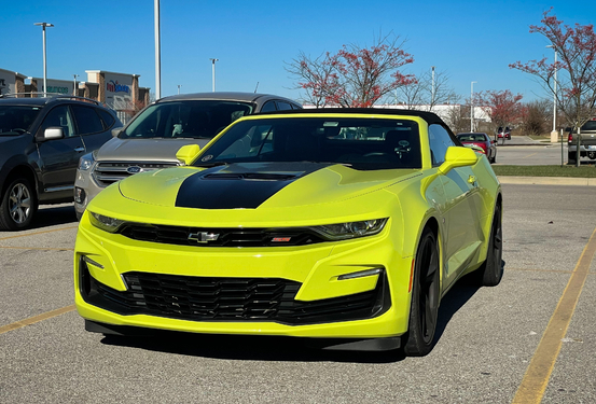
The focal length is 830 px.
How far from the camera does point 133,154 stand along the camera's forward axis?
383 inches

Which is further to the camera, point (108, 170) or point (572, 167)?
point (572, 167)

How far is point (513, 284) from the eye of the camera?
7.26m

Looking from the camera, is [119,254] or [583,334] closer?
[119,254]

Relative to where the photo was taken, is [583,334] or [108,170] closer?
[583,334]

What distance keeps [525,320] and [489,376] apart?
4.97 ft

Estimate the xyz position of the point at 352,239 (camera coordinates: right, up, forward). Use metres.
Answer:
(0.29, -0.20, 4.32)

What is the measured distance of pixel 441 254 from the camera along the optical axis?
513 cm

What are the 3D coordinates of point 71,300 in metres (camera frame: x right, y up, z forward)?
(-1.77, -0.77, 6.42)

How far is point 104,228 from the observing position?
472cm

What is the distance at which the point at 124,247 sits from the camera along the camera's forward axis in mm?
4499

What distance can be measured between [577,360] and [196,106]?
7179mm

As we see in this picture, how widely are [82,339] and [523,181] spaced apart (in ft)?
58.4

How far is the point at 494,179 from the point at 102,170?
4753 millimetres

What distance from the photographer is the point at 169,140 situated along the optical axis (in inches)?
399

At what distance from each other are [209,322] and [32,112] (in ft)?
27.9

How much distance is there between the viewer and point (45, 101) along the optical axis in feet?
39.6

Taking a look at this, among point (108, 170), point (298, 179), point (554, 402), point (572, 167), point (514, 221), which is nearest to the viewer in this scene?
point (554, 402)

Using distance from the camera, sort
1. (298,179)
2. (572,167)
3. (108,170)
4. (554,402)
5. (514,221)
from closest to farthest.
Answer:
1. (554,402)
2. (298,179)
3. (108,170)
4. (514,221)
5. (572,167)

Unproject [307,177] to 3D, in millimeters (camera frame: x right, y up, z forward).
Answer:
(58, 149, 4969)

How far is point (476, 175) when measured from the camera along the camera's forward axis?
6.78 m

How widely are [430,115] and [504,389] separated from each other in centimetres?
273

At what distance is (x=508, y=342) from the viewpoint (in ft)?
17.2
